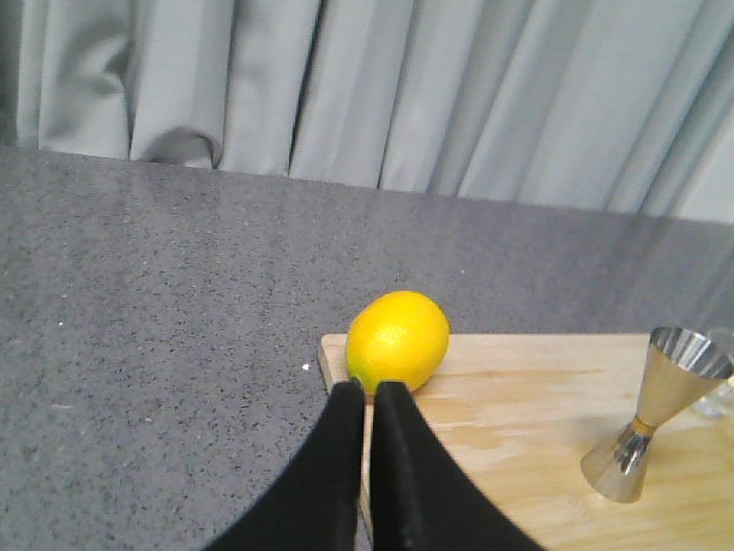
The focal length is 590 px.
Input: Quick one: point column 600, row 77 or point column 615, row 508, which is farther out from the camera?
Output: It would be point column 600, row 77.
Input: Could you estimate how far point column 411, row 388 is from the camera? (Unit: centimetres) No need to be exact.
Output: Estimated at 41 cm.
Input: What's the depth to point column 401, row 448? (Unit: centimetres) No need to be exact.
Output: Looks like 9 cm.
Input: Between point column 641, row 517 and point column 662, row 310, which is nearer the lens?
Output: I'd say point column 641, row 517.
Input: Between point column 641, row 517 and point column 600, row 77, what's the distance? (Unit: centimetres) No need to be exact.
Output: approx 59 cm
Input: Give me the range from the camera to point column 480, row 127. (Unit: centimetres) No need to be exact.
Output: Looks like 77 cm.
